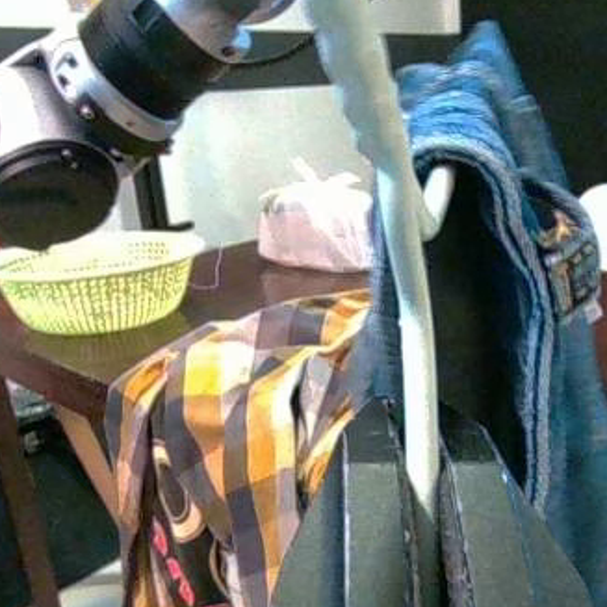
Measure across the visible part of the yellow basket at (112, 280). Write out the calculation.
Physical size ≈ 22.7 cm
Opposite edges: (6, 298), (189, 268)
Size in pixels = sqrt((189 - 6)^2 + (298 - 268)^2) = 185 px
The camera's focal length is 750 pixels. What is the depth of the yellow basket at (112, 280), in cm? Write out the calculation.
Depth = focal length * physical size / size in pixels = 750 * 22.7 / 185 = 92.0 cm
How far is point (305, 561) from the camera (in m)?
0.073
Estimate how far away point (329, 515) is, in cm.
7.7
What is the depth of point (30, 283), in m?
0.881
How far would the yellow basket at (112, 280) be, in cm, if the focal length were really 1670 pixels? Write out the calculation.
Depth = focal length * physical size / size in pixels = 1670 * 22.7 / 185 = 204.9 cm
